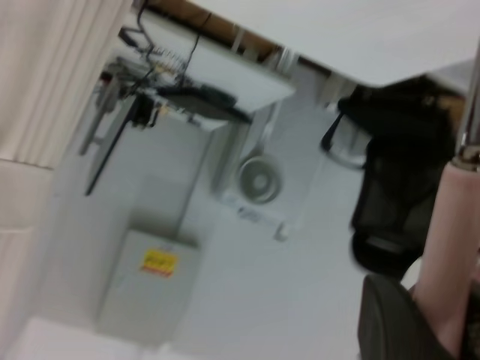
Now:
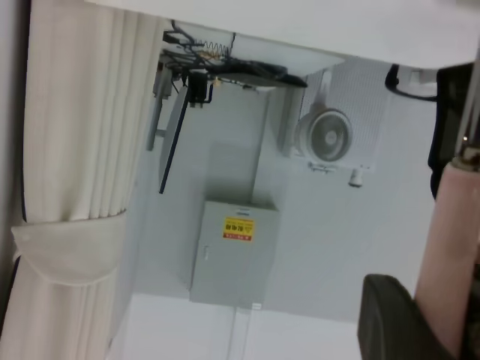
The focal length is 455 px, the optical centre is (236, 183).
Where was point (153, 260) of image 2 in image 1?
[59, 285]
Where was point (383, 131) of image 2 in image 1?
[312, 190]
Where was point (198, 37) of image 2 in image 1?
[158, 43]
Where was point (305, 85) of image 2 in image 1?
[250, 122]
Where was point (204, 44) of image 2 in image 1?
[162, 54]
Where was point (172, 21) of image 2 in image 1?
[140, 13]
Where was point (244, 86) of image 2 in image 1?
[188, 120]
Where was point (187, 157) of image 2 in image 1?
[118, 182]
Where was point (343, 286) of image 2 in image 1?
[253, 339]
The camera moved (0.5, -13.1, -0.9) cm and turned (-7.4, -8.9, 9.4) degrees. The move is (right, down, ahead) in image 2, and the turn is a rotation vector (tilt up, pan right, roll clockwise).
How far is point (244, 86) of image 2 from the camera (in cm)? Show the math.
Same point in image 1: (188, 120)
Lens distortion: small
With the camera's turn undone = (188, 120) rotated by (7.4, 8.9, -9.4) degrees = (244, 63)
Shift in y = 63 - 86 = -23 px
Pixels from centre = 63 - 183 = -120 px
Depth = (focal length * move down - pixels from centre * move ahead) / shift = (455 * (-13.1) - (-120) * (-0.9)) / (-23) = (-5960.5 - 108) / (-23) = -6068.5 / (-23) = 263.8 cm
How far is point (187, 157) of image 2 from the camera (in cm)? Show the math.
Same point in image 1: (118, 182)
Lens distortion: small
With the camera's turn undone = (118, 182) rotated by (7.4, 8.9, -9.4) degrees = (187, 137)
Shift in y = 137 - 157 = -20 px
Pixels from centre = 137 - 183 = -46 px
Depth = (focal length * move down - pixels from centre * move ahead) / shift = (455 * (-13.1) - (-46) * (-0.9)) / (-20) = (-5960.5 - 41.4) / (-20) = -6001.9 / (-20) = 300.1 cm
